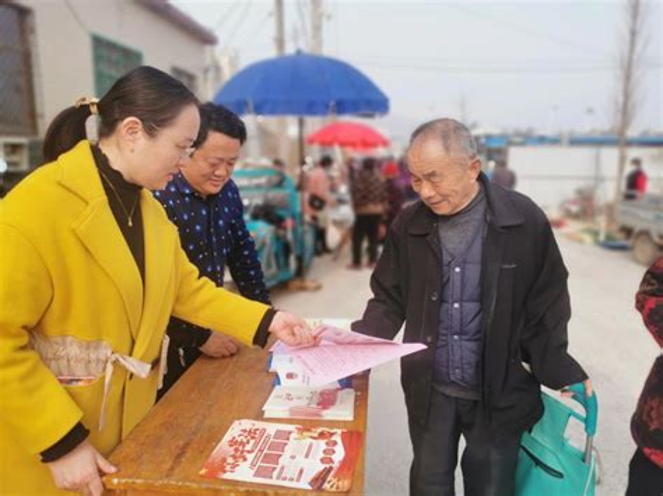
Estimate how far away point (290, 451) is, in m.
1.180
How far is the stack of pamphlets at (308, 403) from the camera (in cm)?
145.1
